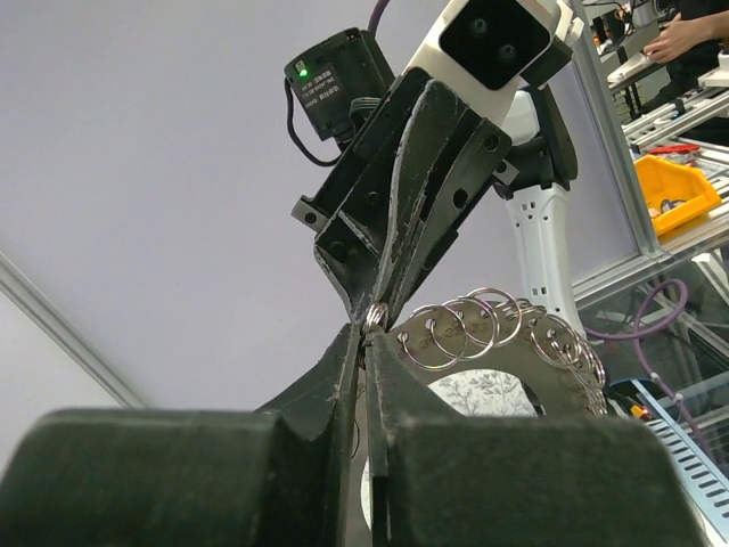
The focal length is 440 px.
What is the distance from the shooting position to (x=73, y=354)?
851mm

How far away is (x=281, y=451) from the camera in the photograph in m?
0.039

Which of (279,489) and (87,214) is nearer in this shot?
(279,489)

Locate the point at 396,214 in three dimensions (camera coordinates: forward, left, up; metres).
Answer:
(0.181, -0.012, 0.027)

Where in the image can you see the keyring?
[480,325]

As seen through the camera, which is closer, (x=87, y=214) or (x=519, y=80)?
(x=519, y=80)

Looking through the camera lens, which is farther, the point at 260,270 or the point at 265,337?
the point at 265,337

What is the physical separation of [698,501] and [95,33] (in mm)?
971

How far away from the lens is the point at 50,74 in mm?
676

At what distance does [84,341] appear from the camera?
2.839 feet

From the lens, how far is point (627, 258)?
0.800 meters

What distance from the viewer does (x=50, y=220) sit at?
2.520 ft

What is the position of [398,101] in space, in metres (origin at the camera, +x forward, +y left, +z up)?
(0.209, -0.015, 0.084)

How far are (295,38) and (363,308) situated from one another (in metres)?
0.633

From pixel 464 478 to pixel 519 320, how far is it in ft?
0.446

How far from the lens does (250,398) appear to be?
3.038 ft

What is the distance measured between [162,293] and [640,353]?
79.6 centimetres

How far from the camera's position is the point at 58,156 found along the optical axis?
72.5cm
